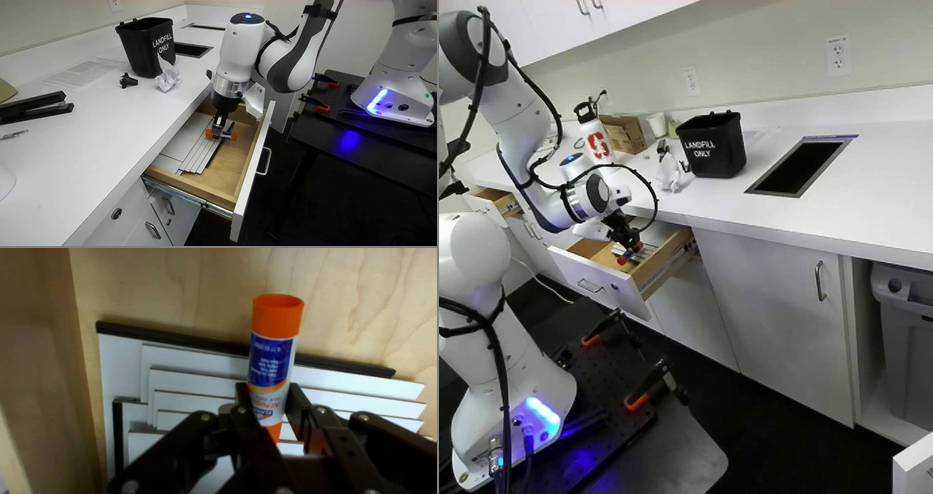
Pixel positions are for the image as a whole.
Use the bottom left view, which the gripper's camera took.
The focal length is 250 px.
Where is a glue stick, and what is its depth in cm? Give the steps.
Position in the image: (271, 357)
Opposite edges: (249, 363), (291, 370)
Span in the image = √((291 - 249)² + (370 - 363)²) = 43 px
Physical span ≈ 2.6 cm
Depth = focal length · physical span / span in the image = 250 · 2.6 / 43 = 15.1 cm
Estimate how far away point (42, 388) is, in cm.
14.0
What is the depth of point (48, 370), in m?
0.144
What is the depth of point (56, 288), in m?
0.144
